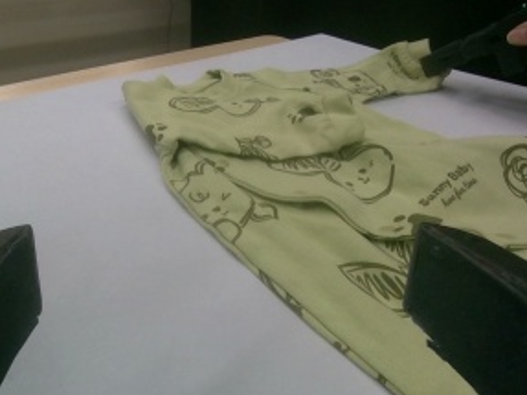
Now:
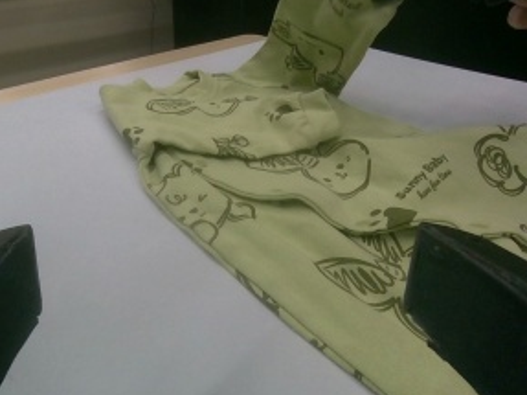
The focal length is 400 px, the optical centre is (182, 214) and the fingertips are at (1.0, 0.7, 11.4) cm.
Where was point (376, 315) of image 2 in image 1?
[400, 320]
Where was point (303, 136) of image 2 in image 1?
[326, 140]
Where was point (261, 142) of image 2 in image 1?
[283, 143]
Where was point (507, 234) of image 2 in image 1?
out of view
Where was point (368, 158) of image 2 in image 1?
[391, 164]
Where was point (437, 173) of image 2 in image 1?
[462, 182]
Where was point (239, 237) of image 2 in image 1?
[262, 238]
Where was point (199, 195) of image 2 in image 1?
[222, 194]
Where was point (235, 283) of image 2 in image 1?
[258, 283]
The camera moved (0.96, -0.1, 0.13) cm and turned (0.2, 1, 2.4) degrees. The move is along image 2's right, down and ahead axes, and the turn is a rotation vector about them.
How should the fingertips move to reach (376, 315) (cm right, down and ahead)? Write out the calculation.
Same point in image 1: (400, 320)
Lens distortion: small
Corrected for the turn = (400, 320) rotated by (-0.2, -1, -2.4) degrees = (395, 311)
Parallax in x = 395 − 376 = 19 px
Pixels from centre = 395 − 182 = 213 px
Depth = (focal length × move right − pixels from centre × move ahead) ÷ parallax = (400 × 0.96 − 213 × 0.13) ÷ 19 = (384 − 27.69) ÷ 19 = 356.31 ÷ 19 = 18.8 cm
Right of the camera = (x − centre x) × depth ÷ focal length = (376 − 182) × 18.8 ÷ 400 = 9.1 cm
Down from the camera = (y − centre y) × depth ÷ focal length = (315 − 214) × 18.8 ÷ 400 = 4.7 cm
From the fingertips = (right, down, depth) − fingertips = (9.1, 4.7, 18.8) − (1.0, 0.7, 11.4) = (8.1, 4.0, 7.4) cm
Between the fingers? no
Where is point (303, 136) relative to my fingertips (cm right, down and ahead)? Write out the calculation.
Same point in image 1: (326, 140)
Lens distortion: small
Corrected for the turn = (326, 140) rotated by (-0.2, -1, -2.4) degrees = (315, 136)
Parallax in x = 315 − 303 = 12 px
Pixels from centre = 315 − 182 = 133 px
Depth = (focal length × move right − pixels from centre × move ahead) ÷ parallax = (400 × 0.96 − 133 × 0.13) ÷ 12 = (384 − 17.29) ÷ 12 = 366.71 ÷ 12 = 30.6 cm
Right of the camera = (x − centre x) × depth ÷ focal length = (303 − 182) × 30.6 ÷ 400 = 9.3 cm
Down from the camera = (y − centre y) × depth ÷ focal length = (136 − 214) × 30.6 ÷ 400 = -6.0 cm
From the fingertips = (right, down, depth) − fingertips = (9.3, -6.0, 30.6) − (1.0, 0.7, 11.4) = (8.3, -6.7, 19.2) cm
Between the fingers? no
